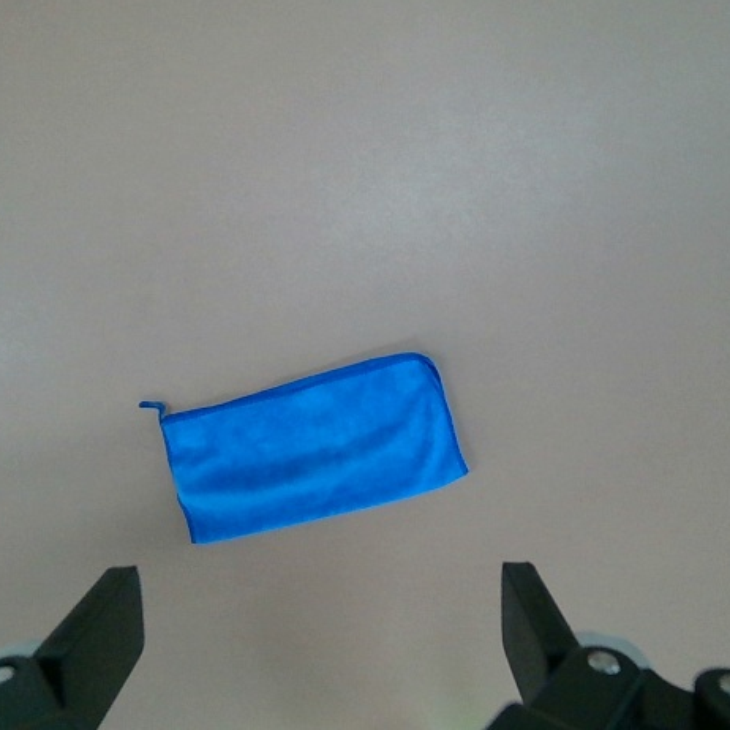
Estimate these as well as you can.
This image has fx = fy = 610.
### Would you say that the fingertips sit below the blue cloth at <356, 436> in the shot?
yes

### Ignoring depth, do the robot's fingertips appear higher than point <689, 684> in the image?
yes

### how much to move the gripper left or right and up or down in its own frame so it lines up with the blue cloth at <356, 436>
right by 0.9cm; down by 7.4cm

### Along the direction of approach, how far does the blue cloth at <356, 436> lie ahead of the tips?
43.8cm

